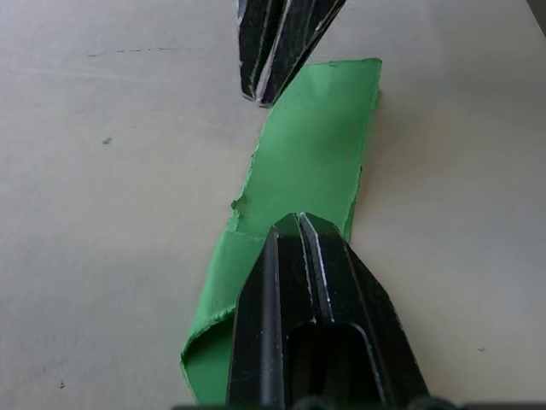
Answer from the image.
Query: Camera-to-point (380, 266) range?
Result: Approximately 101 mm.
Query: What's the distance to point (14, 267) from the camera position?
Result: Point (14, 267) sits about 99 mm away.
Query: Distance, point (14, 267) to point (164, 308)?
Result: About 48 mm, straight-line.
Query: What depth would a depth sensor at the camera report for point (329, 223)?
Result: I'd estimate 92 mm.
Query: Check if point (221, 276) is closer to camera than point (402, 28).
Result: yes
Query: Can you tell me which is farther away, point (164, 308) or point (223, 172)?
Result: Point (223, 172) sits farther back.
Query: What distance is there between point (329, 223) and point (223, 172)?
Result: approx 44 mm
